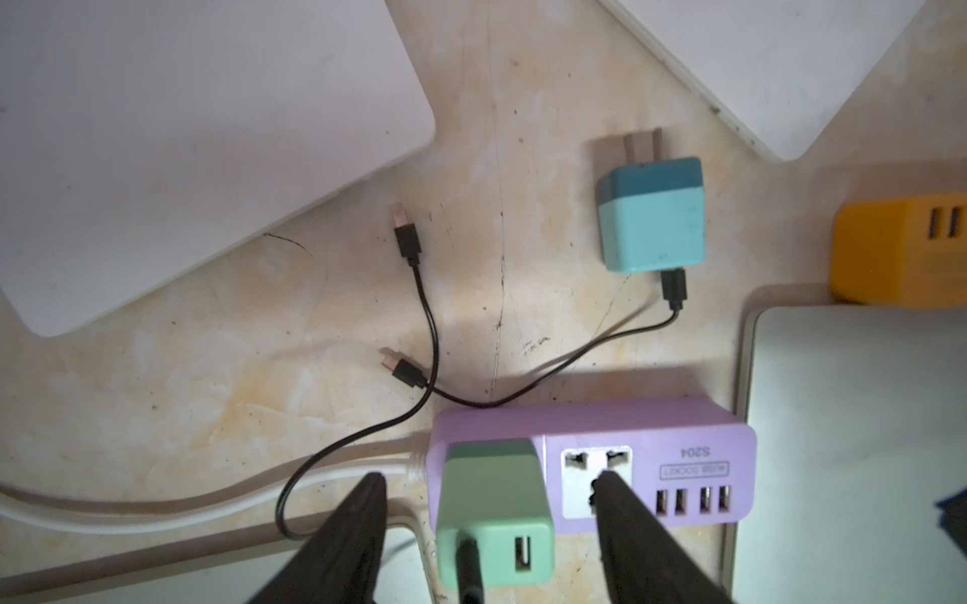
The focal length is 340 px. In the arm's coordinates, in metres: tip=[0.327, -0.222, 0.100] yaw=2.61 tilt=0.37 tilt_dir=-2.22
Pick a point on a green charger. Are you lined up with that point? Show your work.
Green charger: at (492, 512)
Where the gripper would land: (479, 379)
Gap right in the image ≈ 0.002 m
Gap up in the image ≈ -0.019 m
Image right, in the arm's axes = (cos(yaw), sin(yaw)) = (cos(2.61), sin(2.61)) = (-0.862, 0.507)
Image up, in the arm's axes = (-sin(yaw), cos(yaw)) = (-0.507, -0.862)
Move = gap right × image right + gap up × image up = 0.002 × (-0.862, 0.507) + (-0.019) × (-0.507, -0.862) = (0.008, 0.017) m
Goal = tip + move = (0.327, -0.222) + (0.008, 0.017) = (0.335, -0.205) m
Distance to move = √(0.008² + 0.017²) = 0.019 m
Lined up (within 0.02 m)? 0.019 < 0.02, so yes
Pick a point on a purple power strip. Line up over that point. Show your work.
Purple power strip: at (681, 444)
Where the gripper would land: (479, 379)
Gap right in the image ≈ 0.093 m
Gap up in the image ≈ -0.022 m
Image right, in the arm's axes = (cos(yaw), sin(yaw)) = (cos(2.61), sin(2.61)) = (-0.862, 0.507)
Image up, in the arm's axes = (-sin(yaw), cos(yaw)) = (-0.507, -0.862)
Move = gap right × image right + gap up × image up = 0.093 × (-0.862, 0.507) + (-0.022) × (-0.507, -0.862) = (-0.069, 0.066) m
Goal = tip + move = (0.327, -0.222) + (-0.069, 0.066) = (0.258, -0.156) m
Distance to move = √((-0.069)² + 0.066²) = 0.095 m
Lined up already (within 0.02 m)? 0.095 ≥ 0.02, so no
